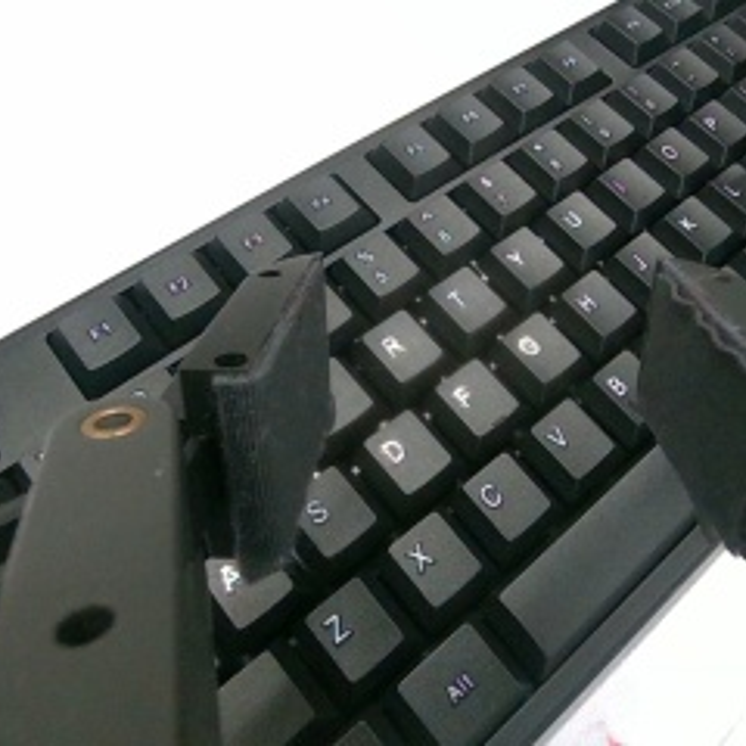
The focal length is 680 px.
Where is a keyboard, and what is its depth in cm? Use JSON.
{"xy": [682, 132], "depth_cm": 18.5}
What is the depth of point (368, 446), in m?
0.133
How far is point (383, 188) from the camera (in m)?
0.167
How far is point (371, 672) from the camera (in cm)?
11.6
